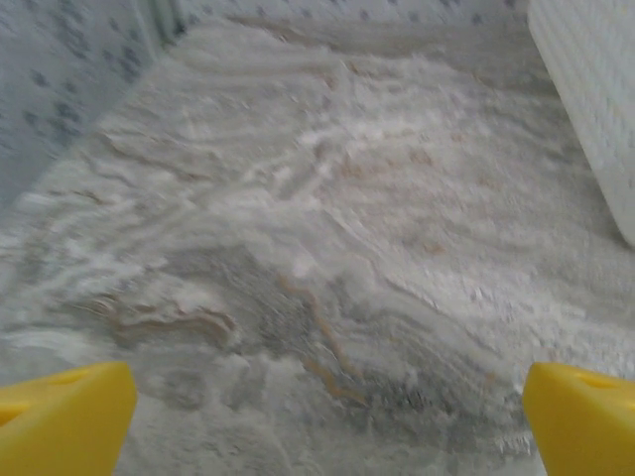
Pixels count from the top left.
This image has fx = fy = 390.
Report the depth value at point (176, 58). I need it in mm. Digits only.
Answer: 354
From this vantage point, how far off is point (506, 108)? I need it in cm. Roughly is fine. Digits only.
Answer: 28
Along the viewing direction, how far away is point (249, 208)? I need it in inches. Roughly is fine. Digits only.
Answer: 9
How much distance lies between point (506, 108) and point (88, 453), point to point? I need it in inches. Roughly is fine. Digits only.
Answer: 12
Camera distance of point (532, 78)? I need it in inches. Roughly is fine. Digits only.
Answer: 12
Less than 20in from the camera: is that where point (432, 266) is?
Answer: yes
